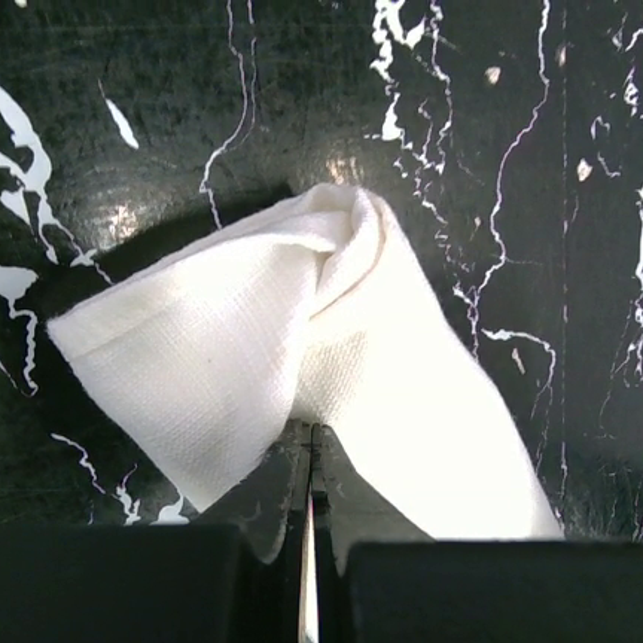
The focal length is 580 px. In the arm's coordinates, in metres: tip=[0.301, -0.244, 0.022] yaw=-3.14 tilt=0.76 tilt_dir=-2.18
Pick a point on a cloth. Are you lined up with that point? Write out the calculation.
Cloth: at (301, 313)
Spot straight below the gripper: (293, 422)
Offset right in the picture ≈ -0.007 m
Offset up in the picture ≈ 0.034 m
Picture right, in the arm's axes = (cos(yaw), sin(yaw)) = (cos(-3.14), sin(-3.14)) = (-1.000, -0.002)
Picture up, in the arm's axes = (-sin(yaw), cos(yaw)) = (0.002, -1.000)
Move = offset right * picture right + offset up * picture up = -0.007 * (-1.000, -0.002) + 0.034 * (0.002, -1.000) = (0.007, -0.034) m
Goal = tip + move = (0.301, -0.244) + (0.007, -0.034) = (0.308, -0.278) m
Distance to move = sqrt(0.007^2 + (-0.034)^2) = 0.035 m
Lined up (within 0.02 m)? 0.035 >= 0.02, so no
